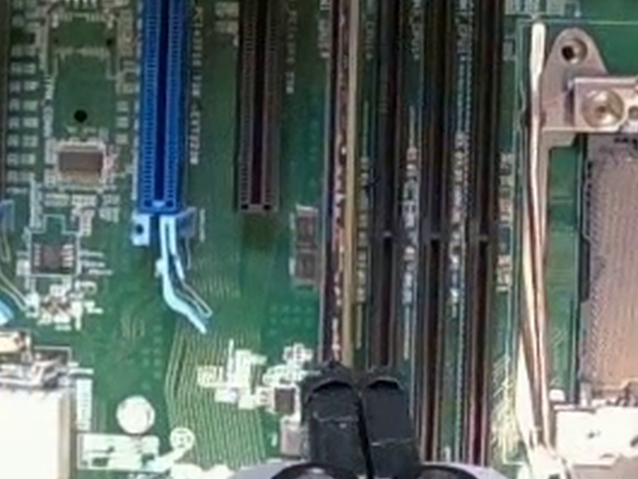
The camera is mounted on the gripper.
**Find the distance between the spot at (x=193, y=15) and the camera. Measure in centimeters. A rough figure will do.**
20 centimeters.

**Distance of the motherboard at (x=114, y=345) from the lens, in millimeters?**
212 millimeters.

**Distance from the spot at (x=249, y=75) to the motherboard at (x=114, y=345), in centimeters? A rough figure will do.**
7 centimeters.

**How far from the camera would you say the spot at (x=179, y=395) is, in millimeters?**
213 millimeters.

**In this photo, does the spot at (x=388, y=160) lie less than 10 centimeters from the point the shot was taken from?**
No.

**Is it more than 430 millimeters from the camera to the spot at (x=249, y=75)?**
No.

